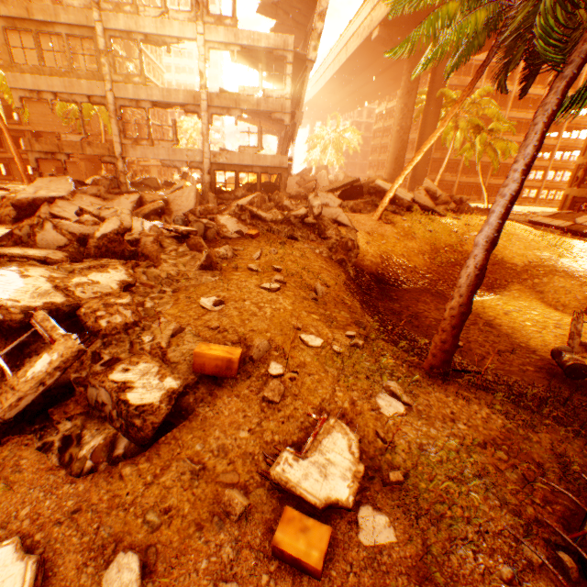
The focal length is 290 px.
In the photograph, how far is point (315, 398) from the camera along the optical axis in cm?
460

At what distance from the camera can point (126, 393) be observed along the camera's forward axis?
3926mm

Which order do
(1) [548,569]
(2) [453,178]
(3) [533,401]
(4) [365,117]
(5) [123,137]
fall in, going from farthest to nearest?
1. (4) [365,117]
2. (2) [453,178]
3. (5) [123,137]
4. (3) [533,401]
5. (1) [548,569]

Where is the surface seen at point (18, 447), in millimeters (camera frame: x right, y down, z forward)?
(-3543, 1981, 3785)

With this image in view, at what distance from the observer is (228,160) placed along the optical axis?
59.6ft

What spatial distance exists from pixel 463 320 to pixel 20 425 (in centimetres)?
752

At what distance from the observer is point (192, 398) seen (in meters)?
4.43

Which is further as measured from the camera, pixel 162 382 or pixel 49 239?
pixel 49 239

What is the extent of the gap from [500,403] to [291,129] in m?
20.8

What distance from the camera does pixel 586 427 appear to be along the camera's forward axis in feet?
18.6

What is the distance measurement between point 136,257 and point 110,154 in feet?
43.5

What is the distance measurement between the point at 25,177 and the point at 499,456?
32.2 meters

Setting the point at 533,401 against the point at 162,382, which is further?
the point at 533,401

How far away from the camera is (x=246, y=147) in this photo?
18125 mm

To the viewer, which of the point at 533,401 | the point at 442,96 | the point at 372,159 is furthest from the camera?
the point at 372,159

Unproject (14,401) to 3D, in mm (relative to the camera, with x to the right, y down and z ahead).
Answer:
(-3438, 1327, 3613)

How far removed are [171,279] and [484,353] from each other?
962 cm

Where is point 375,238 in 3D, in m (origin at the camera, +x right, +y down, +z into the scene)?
(4.51, -3.05, 16.11)

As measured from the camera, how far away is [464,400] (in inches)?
208

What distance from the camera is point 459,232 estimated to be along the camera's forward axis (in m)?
18.2

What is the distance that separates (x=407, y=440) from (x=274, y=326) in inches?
127

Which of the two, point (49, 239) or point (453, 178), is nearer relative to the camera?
point (49, 239)

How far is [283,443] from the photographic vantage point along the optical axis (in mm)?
3936
